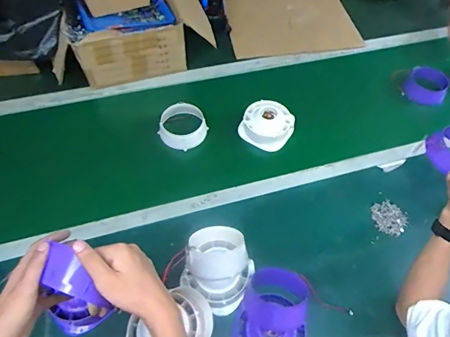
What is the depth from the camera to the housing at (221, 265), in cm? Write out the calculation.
Opposite edges: (217, 225), (217, 315)
Actual size across the view: about 18.6 cm
Size in pixels = 315 - 225 = 90 px
Focal length: about 370 px
Depth = focal length * actual size / size in pixels = 370 * 18.6 / 90 = 76.5 cm
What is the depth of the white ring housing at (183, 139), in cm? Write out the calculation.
Opposite edges: (158, 128), (208, 128)
Actual size across the view: about 13.9 cm
Size in pixels = 208 - 158 = 50 px
Depth = focal length * actual size / size in pixels = 370 * 13.9 / 50 = 102.9 cm
